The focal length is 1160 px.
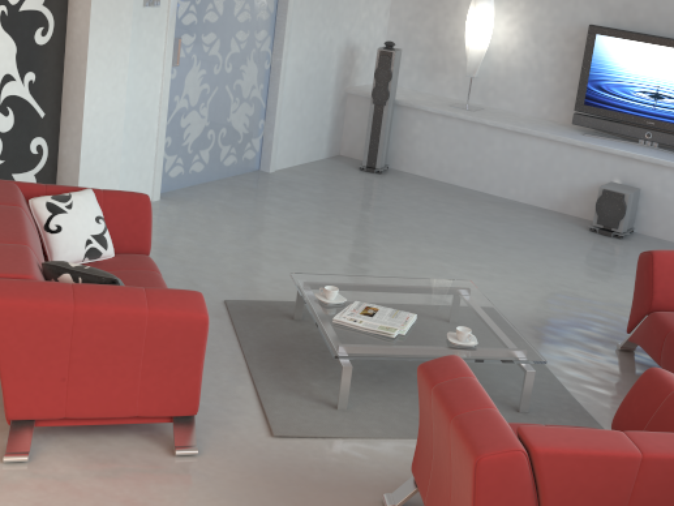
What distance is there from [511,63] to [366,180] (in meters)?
1.76

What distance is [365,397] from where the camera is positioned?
19.2 ft

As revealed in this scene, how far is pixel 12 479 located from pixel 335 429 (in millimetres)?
1501

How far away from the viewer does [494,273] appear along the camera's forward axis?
803 cm

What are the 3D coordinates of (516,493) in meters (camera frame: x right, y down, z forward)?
(0.61, 0.81, 3.97)

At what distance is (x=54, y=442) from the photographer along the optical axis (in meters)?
5.03

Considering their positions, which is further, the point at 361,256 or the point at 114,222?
the point at 361,256

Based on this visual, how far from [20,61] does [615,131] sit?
5097mm

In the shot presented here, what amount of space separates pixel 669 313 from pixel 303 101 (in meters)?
4.55

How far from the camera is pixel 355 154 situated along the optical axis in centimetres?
1082

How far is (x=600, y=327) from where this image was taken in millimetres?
7244

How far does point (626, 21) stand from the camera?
9811 millimetres

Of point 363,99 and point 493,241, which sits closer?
point 493,241

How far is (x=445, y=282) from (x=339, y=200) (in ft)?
8.87

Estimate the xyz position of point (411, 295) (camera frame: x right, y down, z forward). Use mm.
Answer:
(416, 234, 6506)

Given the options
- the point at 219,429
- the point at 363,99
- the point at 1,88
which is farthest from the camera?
the point at 363,99

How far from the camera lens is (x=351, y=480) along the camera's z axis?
5044 mm

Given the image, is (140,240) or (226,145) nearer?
(140,240)

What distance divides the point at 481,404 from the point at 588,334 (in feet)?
10.0

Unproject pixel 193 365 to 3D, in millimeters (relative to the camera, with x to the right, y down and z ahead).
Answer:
(-621, 486, 5048)

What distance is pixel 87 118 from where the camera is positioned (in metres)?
7.55

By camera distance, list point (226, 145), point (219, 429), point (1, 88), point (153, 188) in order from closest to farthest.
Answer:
point (219, 429) → point (1, 88) → point (153, 188) → point (226, 145)

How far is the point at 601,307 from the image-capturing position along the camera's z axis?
25.0 ft
